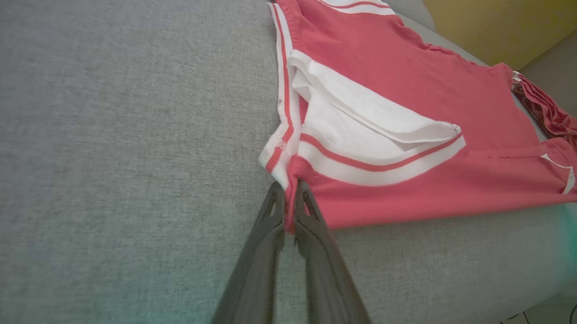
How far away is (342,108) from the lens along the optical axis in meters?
0.157

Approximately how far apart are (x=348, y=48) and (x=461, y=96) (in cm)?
16.8

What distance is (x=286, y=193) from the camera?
9.8cm

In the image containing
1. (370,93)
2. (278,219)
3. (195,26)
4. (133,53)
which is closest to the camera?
(278,219)

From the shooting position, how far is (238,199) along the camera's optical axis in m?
0.113

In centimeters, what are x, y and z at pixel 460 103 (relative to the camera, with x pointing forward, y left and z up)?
(25.4, -19.9, 6.9)

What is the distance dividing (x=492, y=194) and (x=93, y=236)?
0.285 meters

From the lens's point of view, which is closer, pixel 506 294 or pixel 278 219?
pixel 278 219

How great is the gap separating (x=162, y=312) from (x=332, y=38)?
225 mm

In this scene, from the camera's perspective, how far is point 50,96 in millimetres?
100

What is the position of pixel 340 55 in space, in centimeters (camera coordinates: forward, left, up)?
(19.2, -4.4, 9.1)

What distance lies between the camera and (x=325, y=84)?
0.516 ft

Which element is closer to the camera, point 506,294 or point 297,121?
point 297,121

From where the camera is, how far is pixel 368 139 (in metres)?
0.142

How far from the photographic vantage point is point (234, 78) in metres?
0.144

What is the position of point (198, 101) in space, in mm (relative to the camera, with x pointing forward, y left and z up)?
(127, 51, 34)

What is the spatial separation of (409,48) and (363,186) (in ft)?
0.733

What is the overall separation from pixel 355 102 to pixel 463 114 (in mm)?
170

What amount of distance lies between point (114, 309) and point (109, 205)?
0.137 feet

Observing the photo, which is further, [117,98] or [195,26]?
[195,26]

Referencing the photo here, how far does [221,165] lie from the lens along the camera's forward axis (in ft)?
0.383

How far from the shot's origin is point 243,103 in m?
0.138

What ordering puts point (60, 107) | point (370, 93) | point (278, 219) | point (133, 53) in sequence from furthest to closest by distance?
point (370, 93) → point (133, 53) → point (60, 107) → point (278, 219)
